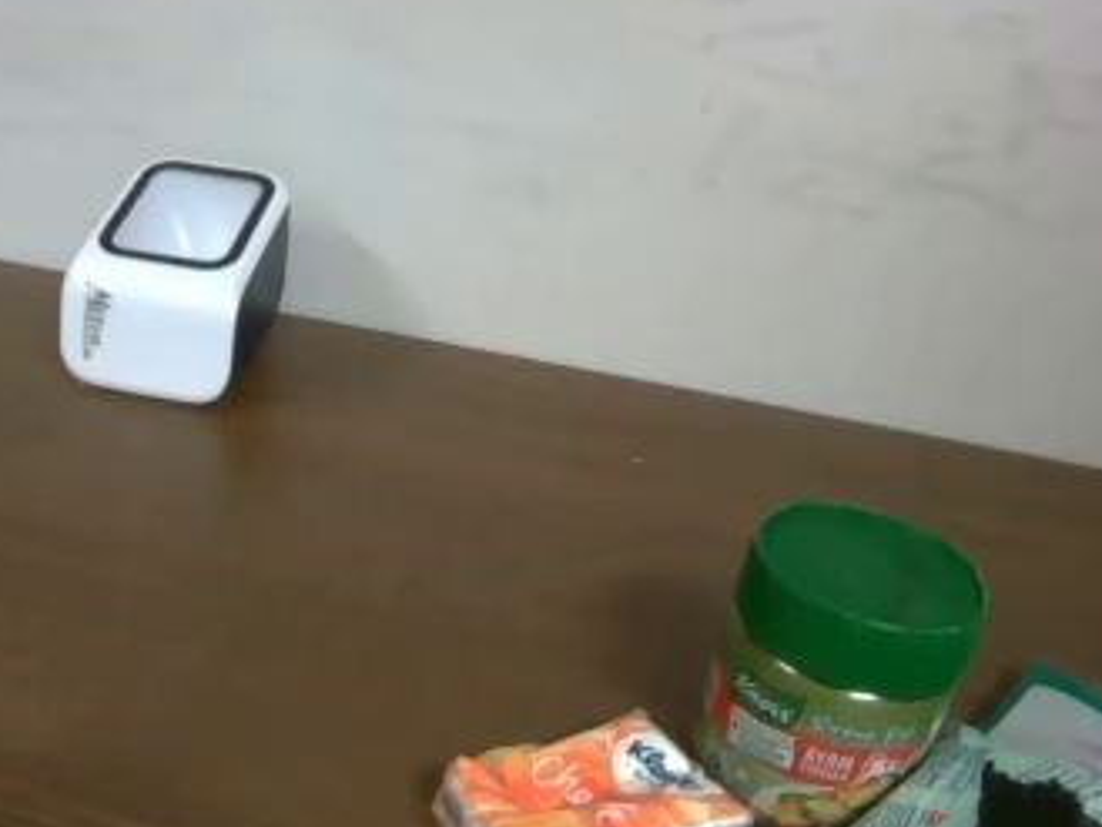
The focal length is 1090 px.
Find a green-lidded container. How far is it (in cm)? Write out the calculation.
Position in the image: (855, 597)
Edge pixels: (729, 641), (945, 713)
Size in the image = sqrt((945 - 729)**2 + (713 - 641)**2) = 228 px
True size ~ 6.1 cm
Depth = focal length * true size / size in the image = 1090 * 6.1 / 228 = 29.2 cm
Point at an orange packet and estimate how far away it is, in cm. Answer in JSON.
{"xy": [581, 815], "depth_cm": 29.6}
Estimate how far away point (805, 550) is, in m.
0.31
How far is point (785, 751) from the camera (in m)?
0.31
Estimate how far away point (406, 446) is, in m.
0.52
